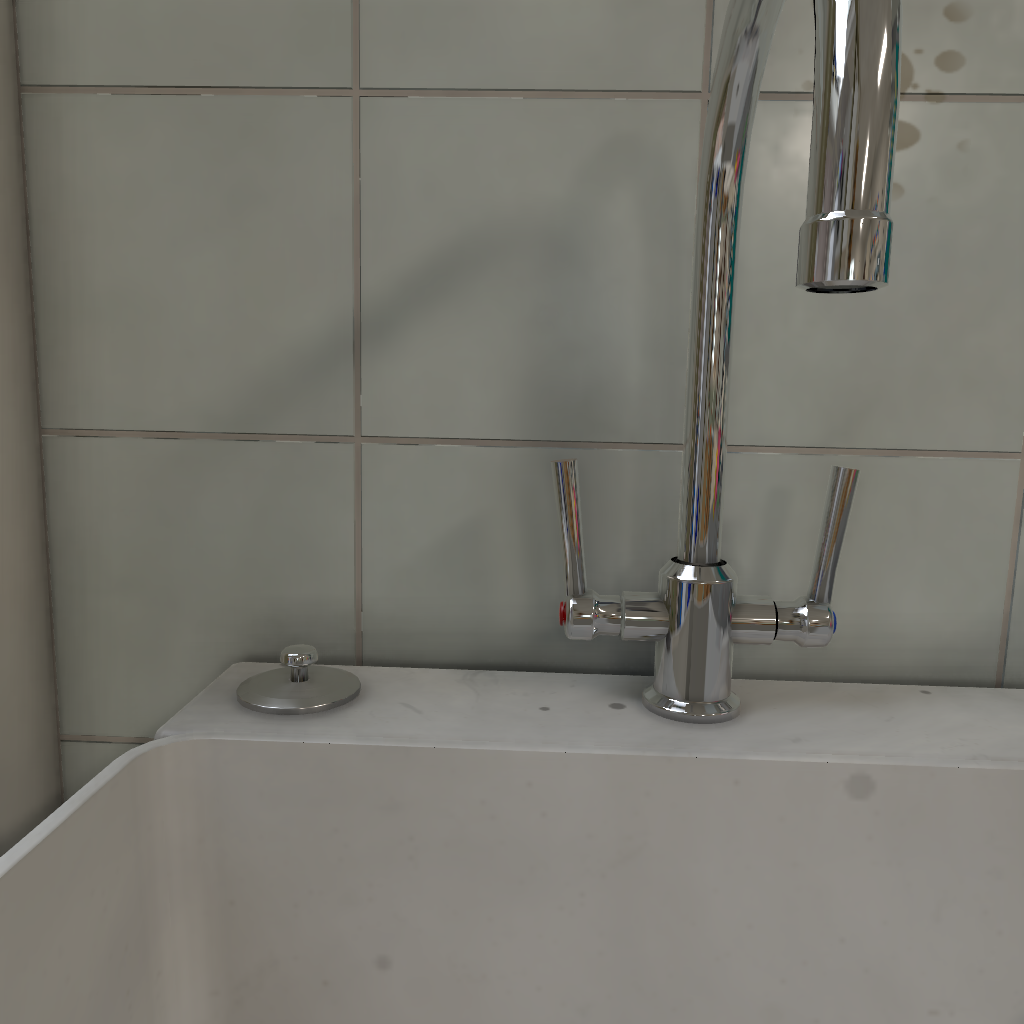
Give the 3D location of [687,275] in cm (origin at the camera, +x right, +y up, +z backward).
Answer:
(10.3, 13.8, -48.1)

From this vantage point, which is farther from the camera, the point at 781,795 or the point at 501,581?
the point at 501,581

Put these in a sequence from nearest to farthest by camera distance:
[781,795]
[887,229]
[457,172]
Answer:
1. [887,229]
2. [781,795]
3. [457,172]

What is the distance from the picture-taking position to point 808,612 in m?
0.437

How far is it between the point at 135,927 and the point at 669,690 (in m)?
0.283

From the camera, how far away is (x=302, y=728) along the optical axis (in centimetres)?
41.6

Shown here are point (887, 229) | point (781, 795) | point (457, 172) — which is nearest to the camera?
point (887, 229)

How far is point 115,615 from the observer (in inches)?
20.66

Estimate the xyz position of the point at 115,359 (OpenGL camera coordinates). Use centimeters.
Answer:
(-24.2, 9.3, -50.1)

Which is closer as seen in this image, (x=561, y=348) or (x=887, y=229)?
(x=887, y=229)

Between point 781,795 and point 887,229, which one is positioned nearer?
point 887,229

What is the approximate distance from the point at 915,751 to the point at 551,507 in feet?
0.769

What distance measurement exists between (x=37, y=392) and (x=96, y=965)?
13.06 inches

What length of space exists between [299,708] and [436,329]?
0.756ft

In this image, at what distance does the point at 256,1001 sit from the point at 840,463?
43.5cm

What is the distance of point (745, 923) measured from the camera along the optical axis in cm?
40.2

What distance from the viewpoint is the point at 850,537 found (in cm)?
49.9

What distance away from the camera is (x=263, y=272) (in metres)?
0.490

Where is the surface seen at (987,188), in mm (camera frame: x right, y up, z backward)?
(271, 184, -467)

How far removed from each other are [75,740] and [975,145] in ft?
2.163

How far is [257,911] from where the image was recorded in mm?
411

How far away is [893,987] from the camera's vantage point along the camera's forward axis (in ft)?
1.317

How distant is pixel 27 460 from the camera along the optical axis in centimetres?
50.0
